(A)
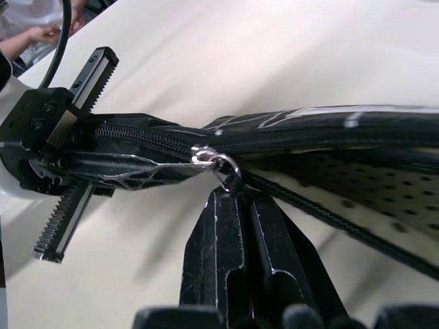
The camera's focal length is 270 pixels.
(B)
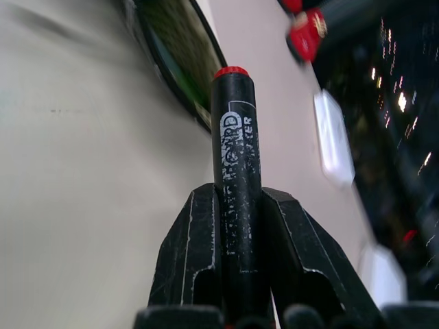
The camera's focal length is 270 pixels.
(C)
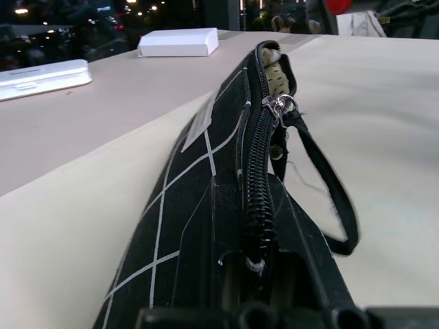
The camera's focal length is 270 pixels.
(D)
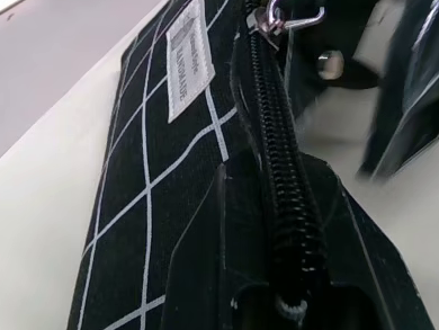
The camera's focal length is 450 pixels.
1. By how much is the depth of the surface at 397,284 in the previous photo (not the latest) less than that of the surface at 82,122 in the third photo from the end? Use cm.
3.4 cm
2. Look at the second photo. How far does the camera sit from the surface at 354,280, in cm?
around 5.8 cm
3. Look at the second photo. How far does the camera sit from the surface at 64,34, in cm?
around 17.5 cm
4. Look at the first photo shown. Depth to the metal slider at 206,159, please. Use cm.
around 9.1 cm
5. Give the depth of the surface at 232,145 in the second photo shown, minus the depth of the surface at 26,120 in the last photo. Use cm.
-19.6 cm
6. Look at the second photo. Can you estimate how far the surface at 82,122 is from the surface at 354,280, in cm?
around 16.7 cm
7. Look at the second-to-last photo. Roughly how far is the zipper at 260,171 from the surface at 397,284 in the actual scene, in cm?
around 11.4 cm
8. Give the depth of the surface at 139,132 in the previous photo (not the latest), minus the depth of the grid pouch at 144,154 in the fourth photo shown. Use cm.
14.0 cm
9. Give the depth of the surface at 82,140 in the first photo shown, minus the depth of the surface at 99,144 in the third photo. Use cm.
-15.7 cm
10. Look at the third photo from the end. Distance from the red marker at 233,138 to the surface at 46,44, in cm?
around 14.8 cm
